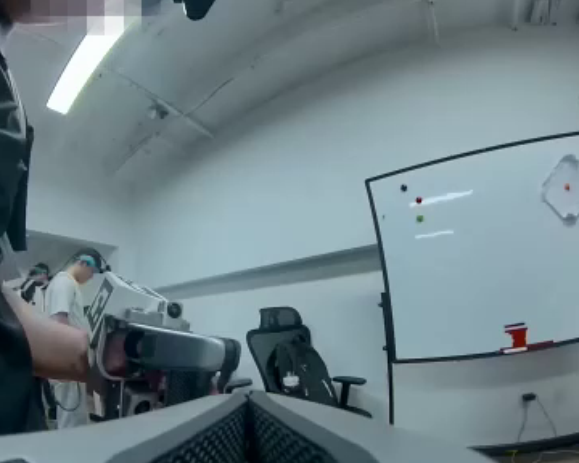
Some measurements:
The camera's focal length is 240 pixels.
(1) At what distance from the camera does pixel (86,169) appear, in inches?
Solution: 105.0
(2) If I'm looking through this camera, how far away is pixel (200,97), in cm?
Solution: 215.9
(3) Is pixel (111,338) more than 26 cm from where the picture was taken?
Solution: no
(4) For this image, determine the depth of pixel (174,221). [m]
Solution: 2.658
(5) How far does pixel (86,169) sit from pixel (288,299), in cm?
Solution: 319.1
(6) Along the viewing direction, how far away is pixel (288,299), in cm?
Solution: 188.9
